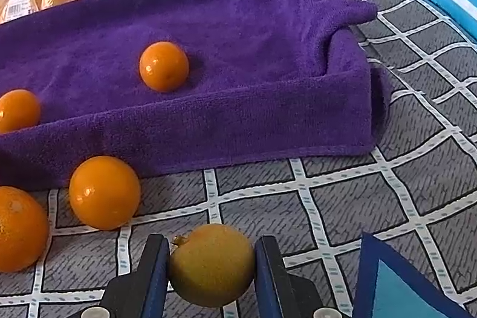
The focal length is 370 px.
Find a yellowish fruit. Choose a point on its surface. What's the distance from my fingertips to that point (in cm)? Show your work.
Where the fingertips would meet: pixel (215, 254), depth: about 12.9 cm
Yellowish fruit: pixel (211, 265), depth: about 10.7 cm
Forward = object depth - fingertip depth = 10.7 - 12.9 = -2.2 cm
Right of the fingertips: about -0.1 cm
Down from the fingertips: about -0.3 cm
Total distance = sqrt(forward^2 + right^2 + down^2) = sqrt((-2.2)^2 + (-0.1)^2 + (-0.3)^2) = 2.2 cm
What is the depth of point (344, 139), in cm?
17.1
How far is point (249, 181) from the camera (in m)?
0.173
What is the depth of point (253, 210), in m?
0.159
